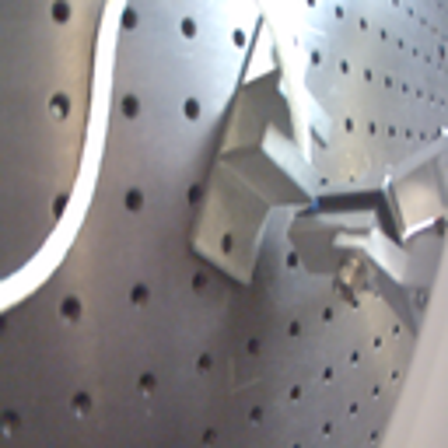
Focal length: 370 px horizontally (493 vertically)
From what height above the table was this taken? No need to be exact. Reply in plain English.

The camera is 12 cm above the table.

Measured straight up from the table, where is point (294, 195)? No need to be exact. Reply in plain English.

Relative to the table, the height of point (294, 195) is 2 cm.

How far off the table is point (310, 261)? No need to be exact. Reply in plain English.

Relative to the table, the height of point (310, 261) is 3 cm.

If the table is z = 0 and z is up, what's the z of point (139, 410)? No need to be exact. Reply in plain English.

Measured up from the table, point (139, 410) is at 0 cm.

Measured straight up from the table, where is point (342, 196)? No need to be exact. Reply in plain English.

Point (342, 196) is 4 cm above the table.

